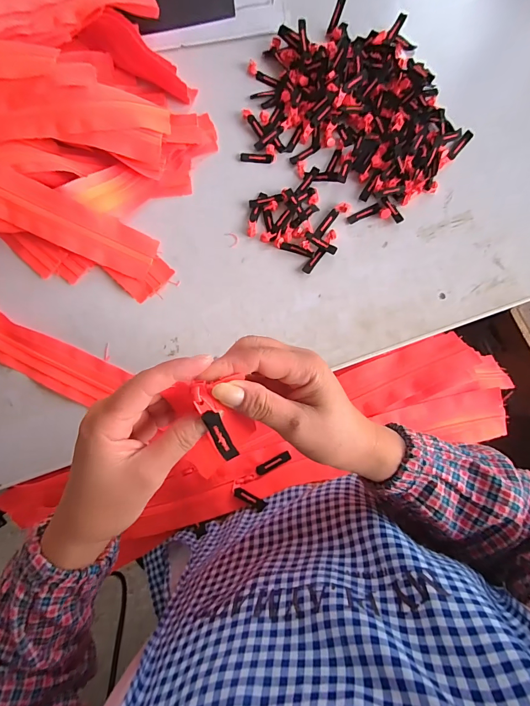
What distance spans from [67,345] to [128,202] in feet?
0.685

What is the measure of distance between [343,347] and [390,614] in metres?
0.289

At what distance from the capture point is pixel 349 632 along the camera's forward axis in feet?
0.643

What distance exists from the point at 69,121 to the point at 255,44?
0.978ft

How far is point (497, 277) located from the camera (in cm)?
44.4

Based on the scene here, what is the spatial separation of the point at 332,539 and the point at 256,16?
2.359 feet

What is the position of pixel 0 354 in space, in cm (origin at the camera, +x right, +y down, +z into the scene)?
(-35.1, 0.2, 45.2)

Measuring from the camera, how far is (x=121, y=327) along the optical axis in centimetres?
45.6

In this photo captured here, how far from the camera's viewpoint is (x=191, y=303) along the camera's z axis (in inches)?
17.97

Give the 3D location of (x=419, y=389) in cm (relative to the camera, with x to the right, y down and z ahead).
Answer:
(19.5, 4.7, 43.1)

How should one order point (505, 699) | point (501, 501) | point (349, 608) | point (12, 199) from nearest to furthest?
point (505, 699) → point (349, 608) → point (501, 501) → point (12, 199)

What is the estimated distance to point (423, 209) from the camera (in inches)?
18.26

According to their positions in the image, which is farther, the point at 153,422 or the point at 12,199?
the point at 12,199

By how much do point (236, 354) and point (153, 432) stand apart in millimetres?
95

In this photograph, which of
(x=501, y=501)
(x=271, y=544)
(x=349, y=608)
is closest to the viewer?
(x=349, y=608)

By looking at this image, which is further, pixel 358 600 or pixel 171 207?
pixel 171 207

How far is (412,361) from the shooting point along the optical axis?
443 mm

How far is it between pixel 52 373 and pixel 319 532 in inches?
15.06

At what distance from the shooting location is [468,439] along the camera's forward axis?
423 mm

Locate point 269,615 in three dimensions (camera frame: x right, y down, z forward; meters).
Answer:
(0.003, 0.175, 0.227)

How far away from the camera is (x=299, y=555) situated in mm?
275

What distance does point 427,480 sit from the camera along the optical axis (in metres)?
0.258

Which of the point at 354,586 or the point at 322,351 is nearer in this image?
the point at 354,586
